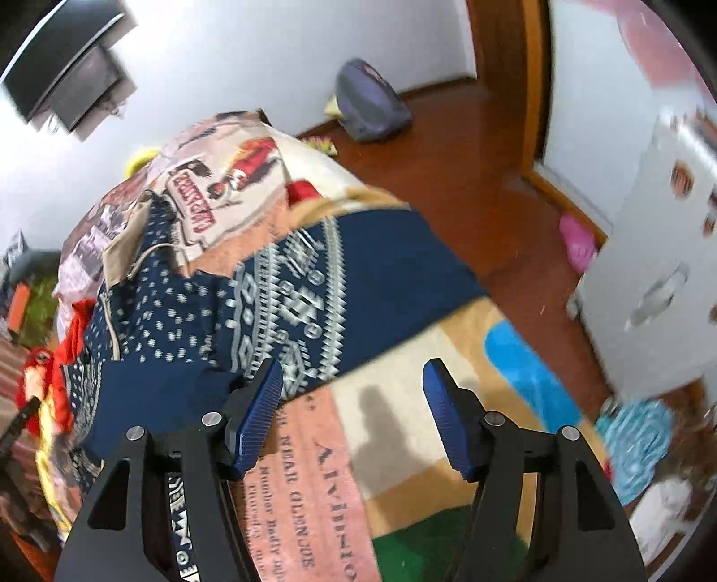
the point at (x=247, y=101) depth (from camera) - 1075 mm
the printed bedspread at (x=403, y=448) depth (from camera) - 153 mm
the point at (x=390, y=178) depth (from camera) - 1046 mm
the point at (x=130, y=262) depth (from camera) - 339 mm
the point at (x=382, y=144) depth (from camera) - 1171 mm
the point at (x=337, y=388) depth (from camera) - 183 mm
